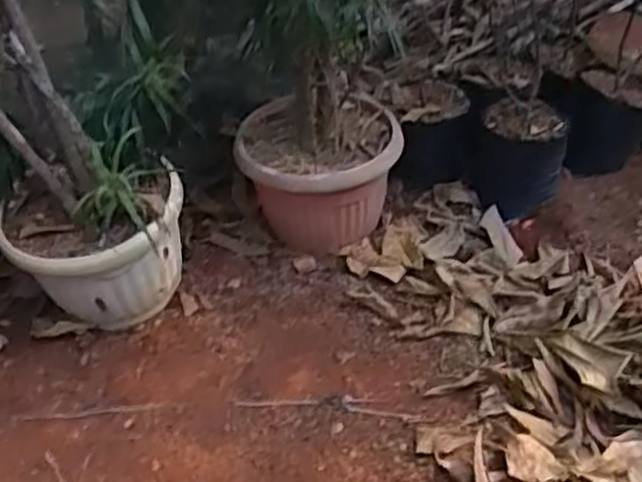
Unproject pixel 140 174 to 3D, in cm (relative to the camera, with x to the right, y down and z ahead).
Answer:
(-35.3, -13.0, 152.8)

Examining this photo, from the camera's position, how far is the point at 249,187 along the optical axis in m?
1.896

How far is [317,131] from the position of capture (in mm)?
1713

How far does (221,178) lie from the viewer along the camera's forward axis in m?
1.923

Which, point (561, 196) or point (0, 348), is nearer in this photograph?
point (0, 348)

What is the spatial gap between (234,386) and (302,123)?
1.915ft

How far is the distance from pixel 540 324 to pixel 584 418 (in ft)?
0.733

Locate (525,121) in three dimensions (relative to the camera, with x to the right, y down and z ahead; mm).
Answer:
(480, -281, 1806)

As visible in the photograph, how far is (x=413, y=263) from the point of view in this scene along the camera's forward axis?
69.34 inches

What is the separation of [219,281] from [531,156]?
2.587 ft

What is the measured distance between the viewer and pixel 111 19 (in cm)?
255.3

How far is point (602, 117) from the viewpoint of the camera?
186.7cm

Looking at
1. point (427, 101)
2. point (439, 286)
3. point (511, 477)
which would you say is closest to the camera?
point (511, 477)

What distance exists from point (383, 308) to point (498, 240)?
0.311 metres

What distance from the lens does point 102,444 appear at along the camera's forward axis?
1.491 metres

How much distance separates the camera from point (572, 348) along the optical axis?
1.476 meters

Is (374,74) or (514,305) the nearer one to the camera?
(514,305)

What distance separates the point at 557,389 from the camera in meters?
1.459

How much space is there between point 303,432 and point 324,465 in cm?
8.6

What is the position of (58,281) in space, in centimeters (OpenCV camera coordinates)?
(-54.8, 8.5, 163.8)

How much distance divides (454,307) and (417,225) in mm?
247

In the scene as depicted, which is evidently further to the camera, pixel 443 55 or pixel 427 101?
pixel 443 55

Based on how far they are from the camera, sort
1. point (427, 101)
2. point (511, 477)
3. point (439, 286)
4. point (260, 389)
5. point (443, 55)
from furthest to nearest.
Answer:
point (443, 55) > point (427, 101) > point (439, 286) > point (260, 389) > point (511, 477)
